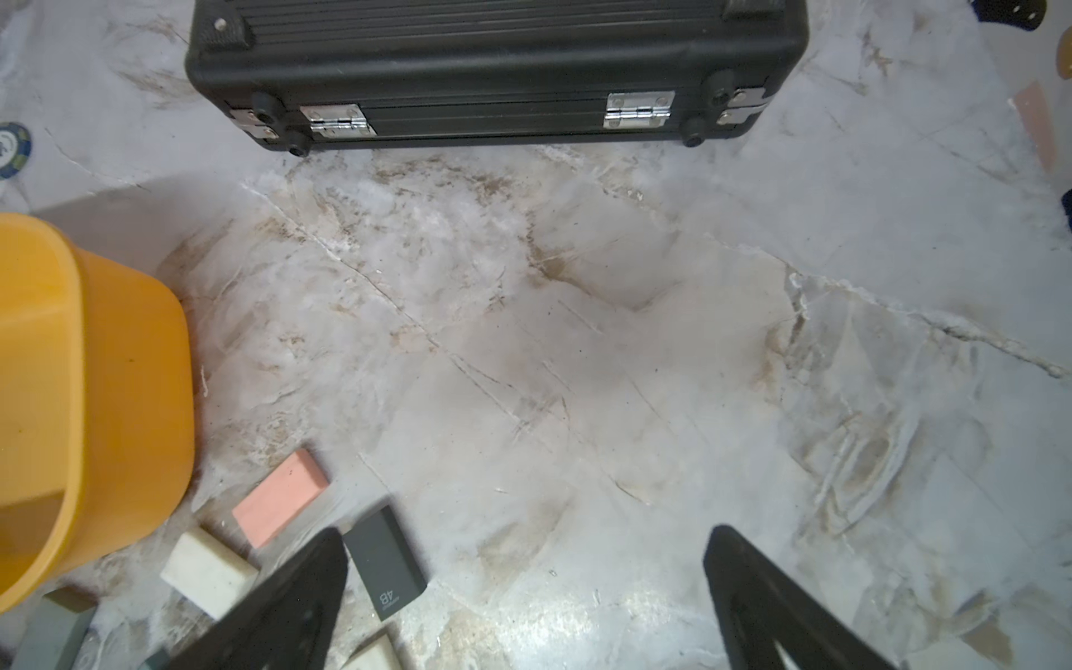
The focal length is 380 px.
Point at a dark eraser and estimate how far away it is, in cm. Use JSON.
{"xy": [381, 554], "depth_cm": 19.1}
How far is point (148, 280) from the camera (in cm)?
21.2
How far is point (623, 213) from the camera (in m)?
0.219
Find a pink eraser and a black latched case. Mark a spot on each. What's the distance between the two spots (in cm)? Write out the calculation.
Pink eraser: at (292, 487), depth ≈ 20.1 cm
Black latched case: at (318, 73), depth ≈ 18.1 cm
Offset in the image plane ≈ 19.4 cm
Depth offset = 20.1 - 18.1 = 2.0 cm
Distance = sqrt(offset in the image plane^2 + depth offset^2) = sqrt(19.4^2 + 2.0^2) = 19.5 cm
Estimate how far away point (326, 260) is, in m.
0.229
